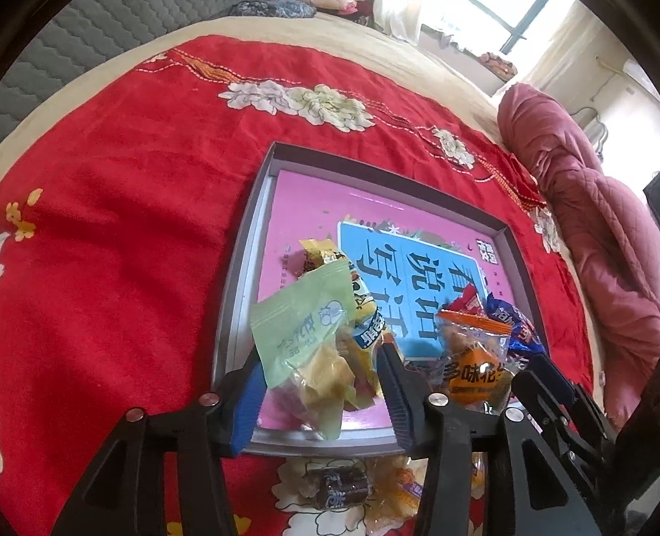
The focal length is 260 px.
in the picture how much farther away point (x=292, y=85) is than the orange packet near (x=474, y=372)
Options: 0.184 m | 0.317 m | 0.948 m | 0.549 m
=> 0.184 m
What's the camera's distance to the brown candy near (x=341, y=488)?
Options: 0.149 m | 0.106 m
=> 0.106 m
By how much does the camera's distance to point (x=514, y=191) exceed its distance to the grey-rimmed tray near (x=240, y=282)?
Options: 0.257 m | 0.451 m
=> 0.257 m
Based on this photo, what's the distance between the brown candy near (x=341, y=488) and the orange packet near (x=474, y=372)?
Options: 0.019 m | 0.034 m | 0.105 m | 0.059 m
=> 0.105 m
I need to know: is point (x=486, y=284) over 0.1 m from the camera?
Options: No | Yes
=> Yes
